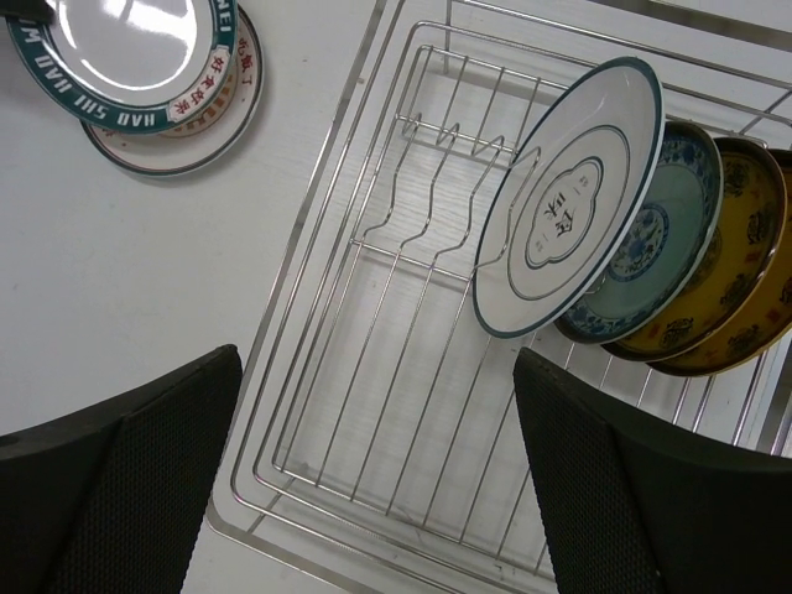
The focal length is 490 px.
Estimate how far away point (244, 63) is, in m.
0.421
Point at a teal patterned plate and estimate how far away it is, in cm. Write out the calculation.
Pixel: (658, 256)
Opposite edges: (600, 343), (712, 141)
Size in pixels = √((712 - 600)² + (343 - 141)²) = 231 px
Real size ≈ 12.8 cm
Distance from the camera = focal length × real size / size in pixels = 490 × 12.8 / 231 = 27.2 cm
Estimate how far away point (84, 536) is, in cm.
7.5
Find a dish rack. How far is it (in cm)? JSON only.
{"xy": [375, 451], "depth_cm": 40.7}
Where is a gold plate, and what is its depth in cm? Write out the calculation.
Pixel: (738, 256)
Opposite edges: (656, 360), (768, 154)
Size in pixels = √((768 - 656)² + (360 - 154)²) = 234 px
Real size ≈ 12.8 cm
Distance from the camera = focal length × real size / size in pixels = 490 × 12.8 / 234 = 26.8 cm
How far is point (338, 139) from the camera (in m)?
0.424
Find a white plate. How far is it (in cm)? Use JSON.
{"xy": [557, 223], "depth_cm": 30.7}
